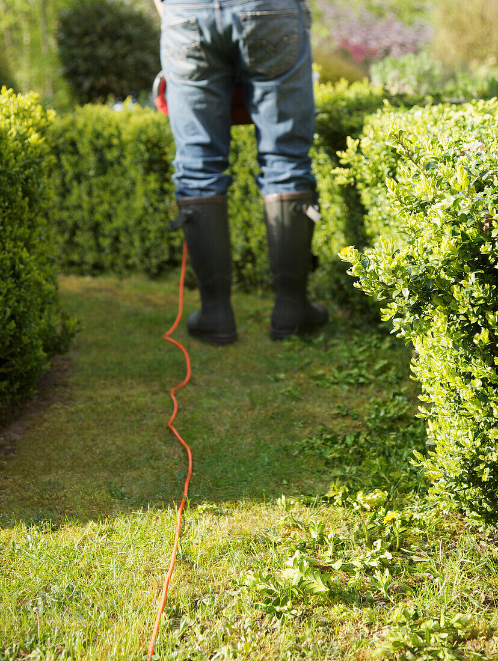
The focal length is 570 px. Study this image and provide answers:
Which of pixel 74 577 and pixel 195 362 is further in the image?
pixel 195 362

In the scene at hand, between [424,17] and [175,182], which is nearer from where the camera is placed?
[175,182]

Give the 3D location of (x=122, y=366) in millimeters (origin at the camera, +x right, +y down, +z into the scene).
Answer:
(-699, 199, 3146)

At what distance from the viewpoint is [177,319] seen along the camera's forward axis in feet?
11.8

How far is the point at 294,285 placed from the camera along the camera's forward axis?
10.8 ft

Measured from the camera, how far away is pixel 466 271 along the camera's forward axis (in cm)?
150

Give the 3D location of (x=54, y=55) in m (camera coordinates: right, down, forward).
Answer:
(-4.28, -6.05, 12.47)

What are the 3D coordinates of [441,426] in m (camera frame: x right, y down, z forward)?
(0.60, 0.30, 1.75)

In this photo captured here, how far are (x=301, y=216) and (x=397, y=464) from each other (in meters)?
1.51

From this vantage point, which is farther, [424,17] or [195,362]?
[424,17]

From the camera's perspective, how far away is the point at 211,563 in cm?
178

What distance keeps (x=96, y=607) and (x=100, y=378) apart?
157cm

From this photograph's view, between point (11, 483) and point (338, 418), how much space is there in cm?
142

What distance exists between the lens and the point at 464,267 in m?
1.50

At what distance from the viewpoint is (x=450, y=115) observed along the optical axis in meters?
2.32

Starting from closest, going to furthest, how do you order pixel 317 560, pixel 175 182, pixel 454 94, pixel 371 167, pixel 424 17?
pixel 317 560, pixel 371 167, pixel 175 182, pixel 454 94, pixel 424 17

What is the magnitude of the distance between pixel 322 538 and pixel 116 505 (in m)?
0.75

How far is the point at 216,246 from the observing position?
3.24 m

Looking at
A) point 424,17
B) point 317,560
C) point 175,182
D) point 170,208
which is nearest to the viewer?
point 317,560

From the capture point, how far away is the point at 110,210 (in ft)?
15.5

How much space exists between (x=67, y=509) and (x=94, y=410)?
2.42ft

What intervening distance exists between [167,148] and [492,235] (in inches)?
138

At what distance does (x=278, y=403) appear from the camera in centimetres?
279
